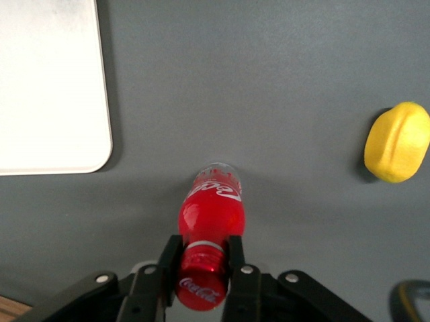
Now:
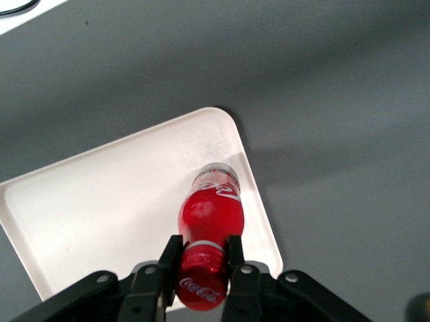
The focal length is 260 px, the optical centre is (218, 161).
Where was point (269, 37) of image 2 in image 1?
out of view
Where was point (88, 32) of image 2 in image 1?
out of view
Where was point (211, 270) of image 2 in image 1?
moved
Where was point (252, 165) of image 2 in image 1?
[105, 11]
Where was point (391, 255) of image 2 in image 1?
[245, 179]
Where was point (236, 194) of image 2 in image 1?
moved
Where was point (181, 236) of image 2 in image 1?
on the gripper
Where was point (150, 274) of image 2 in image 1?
on the gripper
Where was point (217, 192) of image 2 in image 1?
moved
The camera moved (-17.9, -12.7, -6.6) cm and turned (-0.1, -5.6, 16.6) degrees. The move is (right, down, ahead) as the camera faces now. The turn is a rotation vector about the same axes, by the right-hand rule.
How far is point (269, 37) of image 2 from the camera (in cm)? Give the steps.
Match in image 1: out of view, so can't triangulate
Depth ~ 31.5 cm
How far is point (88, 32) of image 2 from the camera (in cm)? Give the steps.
Match in image 1: out of view, so can't triangulate
Depth ~ 32.7 cm
